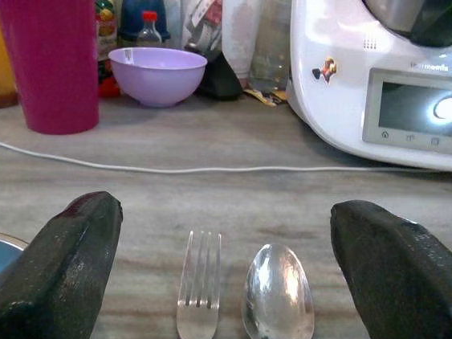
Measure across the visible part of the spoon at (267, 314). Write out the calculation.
Actual size ≈ 3.8 cm
Edges: (242, 314), (314, 314)
Size in the image = 314 - 242 = 72 px
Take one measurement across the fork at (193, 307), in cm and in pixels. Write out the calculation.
Actual size ≈ 2.3 cm
Edges: (177, 307), (218, 309)
Size in the image = √((218 - 177)² + (309 - 307)²) = 41 px
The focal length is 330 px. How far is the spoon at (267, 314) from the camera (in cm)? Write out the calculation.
Distance = focal length × actual size / size in the image = 330 × 3.8 / 72 = 17.4 cm
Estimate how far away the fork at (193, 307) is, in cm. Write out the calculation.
Distance = focal length × actual size / size in the image = 330 × 2.3 / 41 = 18.5 cm
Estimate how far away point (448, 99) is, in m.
0.338
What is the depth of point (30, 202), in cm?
25.8
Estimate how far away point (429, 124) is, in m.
0.335
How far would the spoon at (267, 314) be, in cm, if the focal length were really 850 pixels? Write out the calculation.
Distance = focal length × actual size / size in the image = 850 × 3.8 / 72 = 44.9 cm
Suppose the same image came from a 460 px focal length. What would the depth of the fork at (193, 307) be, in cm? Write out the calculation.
Distance = focal length × actual size / size in the image = 460 × 2.3 / 41 = 25.8 cm
